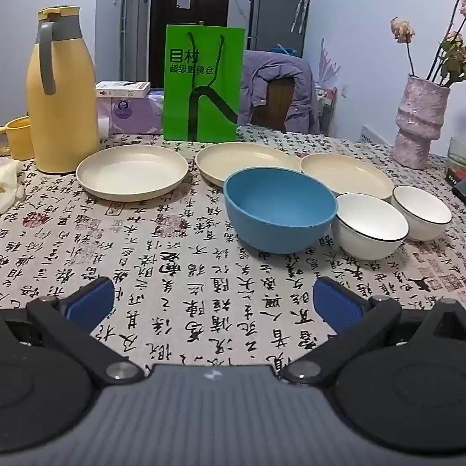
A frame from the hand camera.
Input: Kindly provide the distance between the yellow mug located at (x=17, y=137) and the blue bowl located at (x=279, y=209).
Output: about 0.546 m
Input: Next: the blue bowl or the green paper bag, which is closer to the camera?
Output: the blue bowl
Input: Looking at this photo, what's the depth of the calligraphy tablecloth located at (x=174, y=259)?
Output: about 0.374 m
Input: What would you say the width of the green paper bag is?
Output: about 0.170 m
